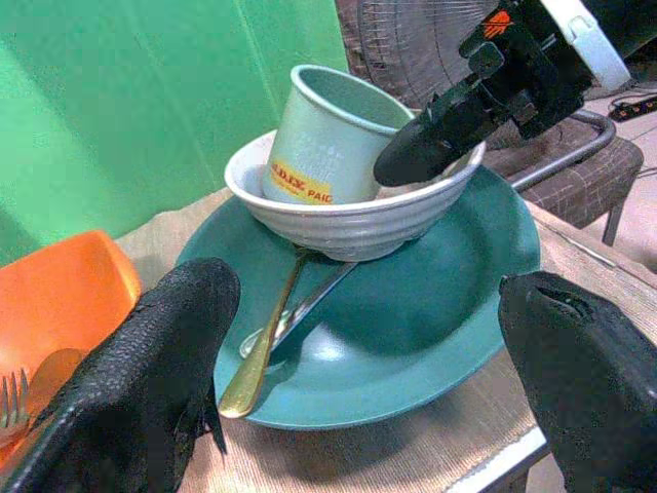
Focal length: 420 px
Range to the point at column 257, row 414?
about 7.6 in
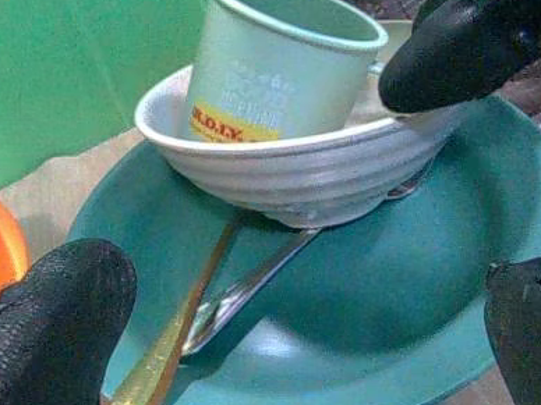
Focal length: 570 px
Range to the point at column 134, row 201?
about 11.6 in
